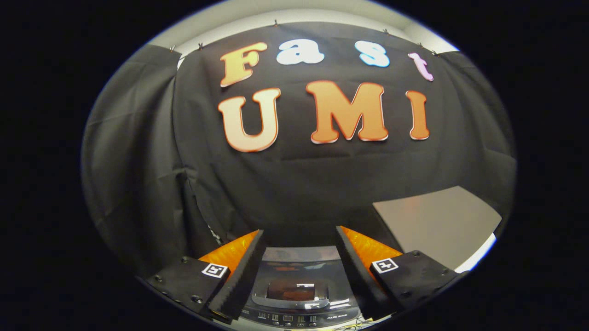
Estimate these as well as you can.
1. Which object lies further away from the lens, point [322, 111] or the black booth wall at pixel [294, 184]?
The black booth wall at pixel [294, 184]
2. From the camera, how far is point [392, 184]?
Approximately 0.672 m
3. distance from point [310, 228] to point [390, 192]?
Approximately 0.499 m
4. From where this photo was taken, how far away is point [326, 67]?
Approximately 0.537 m
5. Tell me the distance from the viewpoint to point [247, 141].
Approximately 0.654 m
